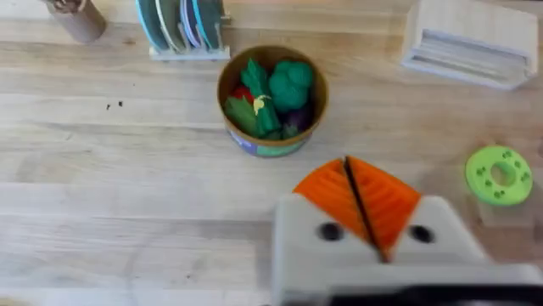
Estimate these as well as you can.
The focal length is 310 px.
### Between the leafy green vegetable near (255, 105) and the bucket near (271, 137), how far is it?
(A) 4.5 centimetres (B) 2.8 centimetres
A

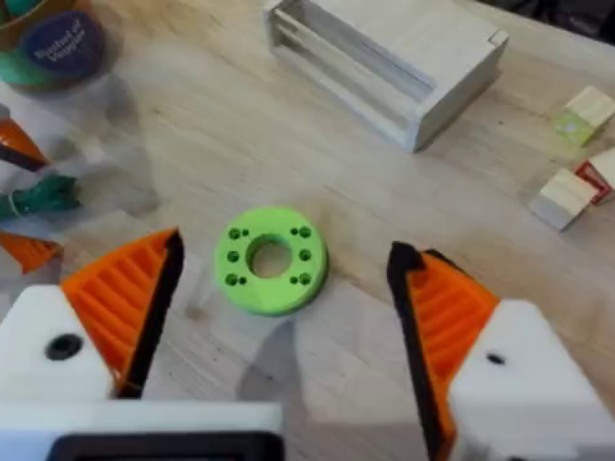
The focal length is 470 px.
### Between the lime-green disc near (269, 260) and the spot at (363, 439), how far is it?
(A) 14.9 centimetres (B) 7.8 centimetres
A

